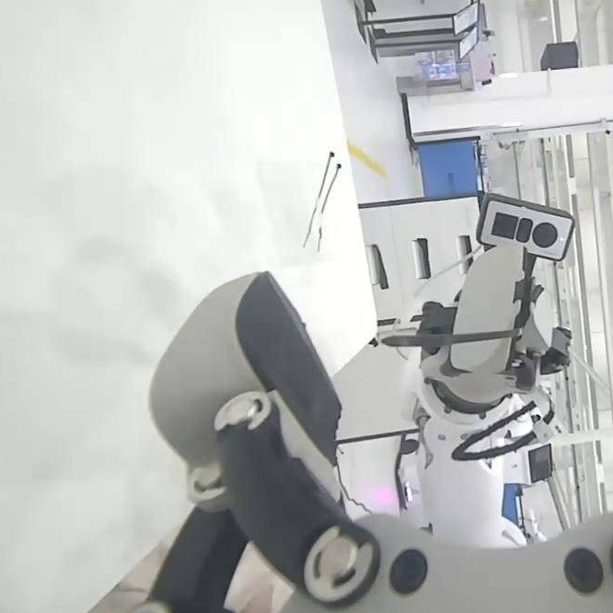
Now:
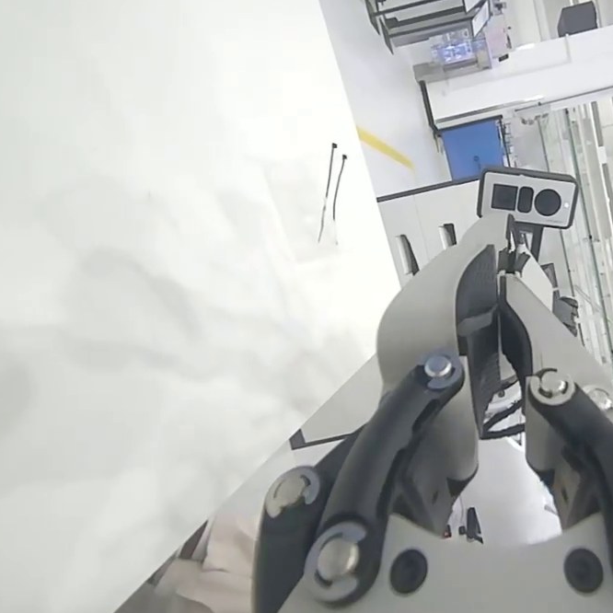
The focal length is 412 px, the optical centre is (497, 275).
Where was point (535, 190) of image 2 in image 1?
[534, 222]
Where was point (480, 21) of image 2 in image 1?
[468, 45]
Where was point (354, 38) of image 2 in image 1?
[345, 46]
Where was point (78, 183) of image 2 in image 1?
[83, 169]
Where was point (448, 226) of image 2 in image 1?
[421, 241]
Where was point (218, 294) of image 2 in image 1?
[203, 293]
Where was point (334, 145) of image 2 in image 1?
[331, 154]
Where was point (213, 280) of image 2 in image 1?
[199, 278]
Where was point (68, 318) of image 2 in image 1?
[59, 306]
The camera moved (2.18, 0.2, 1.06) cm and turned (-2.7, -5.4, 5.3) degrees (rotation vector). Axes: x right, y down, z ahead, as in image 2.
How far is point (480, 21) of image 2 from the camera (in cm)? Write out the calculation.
Same point in image 1: (468, 45)
Lens distortion: small
Corrected for the turn = (468, 45) rotated by (2.7, 5.4, -5.3) degrees = (484, 22)
Disparity in x = 484 − 480 = 4 px, too small to triangulate
Estimated depth ≈ 365.9 cm
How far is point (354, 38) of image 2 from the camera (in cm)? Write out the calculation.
Same point in image 1: (345, 46)
Lens distortion: small
Corrected for the turn = (345, 46) rotated by (2.7, 5.4, -5.3) degrees = (363, 41)
Disparity in x = 363 − 354 = 9 px, too small to triangulate
Estimated depth ≈ 257.5 cm
